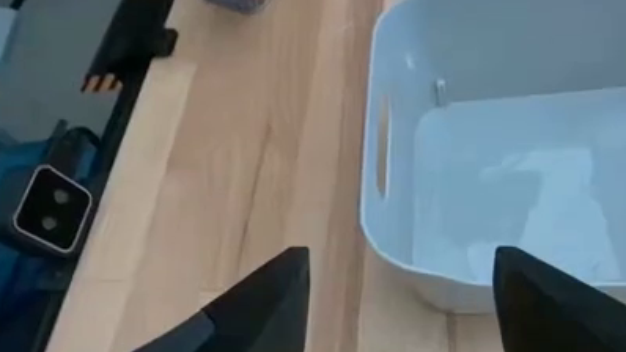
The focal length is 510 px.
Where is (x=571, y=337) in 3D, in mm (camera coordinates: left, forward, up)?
(-37, 70, -23)

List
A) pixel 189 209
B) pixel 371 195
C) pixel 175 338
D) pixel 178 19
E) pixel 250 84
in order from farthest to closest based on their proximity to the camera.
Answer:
pixel 178 19 → pixel 250 84 → pixel 189 209 → pixel 371 195 → pixel 175 338

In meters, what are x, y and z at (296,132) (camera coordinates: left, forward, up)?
(0.010, 0.323, 0.027)

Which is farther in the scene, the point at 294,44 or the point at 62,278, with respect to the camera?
the point at 294,44

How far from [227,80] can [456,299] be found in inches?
9.17

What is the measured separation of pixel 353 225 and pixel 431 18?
0.379 ft

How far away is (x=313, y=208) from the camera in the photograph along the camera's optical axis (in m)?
0.291

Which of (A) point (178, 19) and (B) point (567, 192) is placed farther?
(A) point (178, 19)

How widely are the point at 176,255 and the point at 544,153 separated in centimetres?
21.6

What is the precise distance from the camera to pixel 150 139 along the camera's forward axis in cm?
36.2

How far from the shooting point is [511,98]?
0.283 m

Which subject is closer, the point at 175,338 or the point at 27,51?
the point at 175,338

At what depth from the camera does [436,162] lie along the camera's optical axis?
27.8 cm

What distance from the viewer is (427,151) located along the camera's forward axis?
0.929 feet

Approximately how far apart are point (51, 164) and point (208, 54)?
0.134 metres

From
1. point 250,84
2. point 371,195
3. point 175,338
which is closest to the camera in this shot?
point 175,338

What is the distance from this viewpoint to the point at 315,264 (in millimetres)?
273

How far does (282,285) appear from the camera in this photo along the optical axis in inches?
3.33

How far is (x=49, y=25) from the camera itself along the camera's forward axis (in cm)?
193.1

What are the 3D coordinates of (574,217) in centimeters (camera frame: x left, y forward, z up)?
(-12.9, 24.0, -2.1)

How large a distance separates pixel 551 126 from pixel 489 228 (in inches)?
2.73

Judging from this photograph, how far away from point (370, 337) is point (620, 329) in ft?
0.622

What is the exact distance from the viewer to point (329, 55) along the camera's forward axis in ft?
1.144
